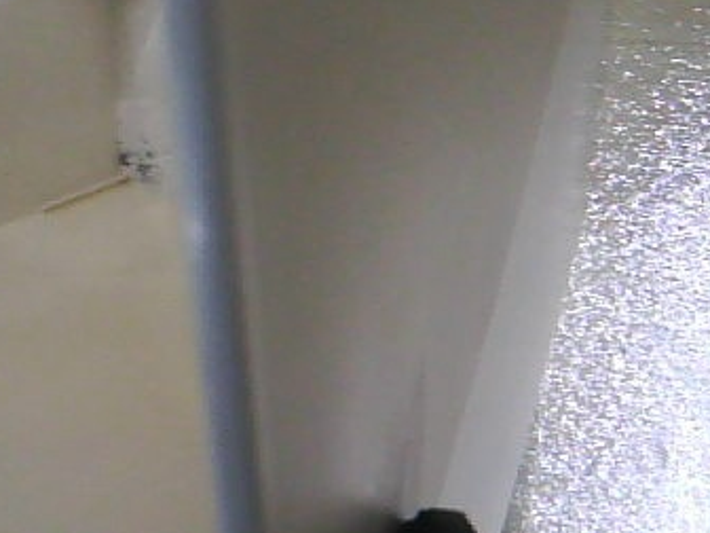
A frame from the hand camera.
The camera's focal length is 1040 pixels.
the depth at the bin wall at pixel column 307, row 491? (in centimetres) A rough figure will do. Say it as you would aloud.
eight centimetres

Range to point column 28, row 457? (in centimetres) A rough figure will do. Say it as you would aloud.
thirty-one centimetres

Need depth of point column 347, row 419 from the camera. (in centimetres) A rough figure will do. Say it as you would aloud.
nine centimetres

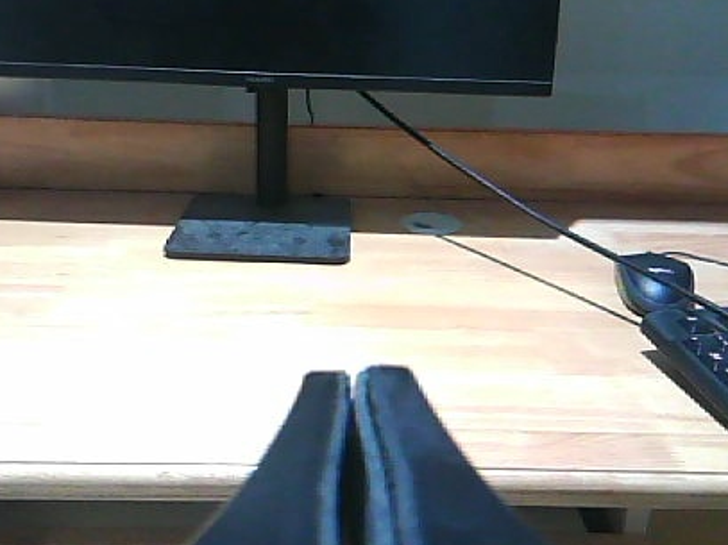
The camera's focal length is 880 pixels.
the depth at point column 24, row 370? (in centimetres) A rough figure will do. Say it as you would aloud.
sixty-six centimetres

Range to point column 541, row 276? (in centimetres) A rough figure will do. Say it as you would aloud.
eighty-one centimetres

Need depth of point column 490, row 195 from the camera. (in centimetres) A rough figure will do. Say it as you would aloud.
one hundred one centimetres

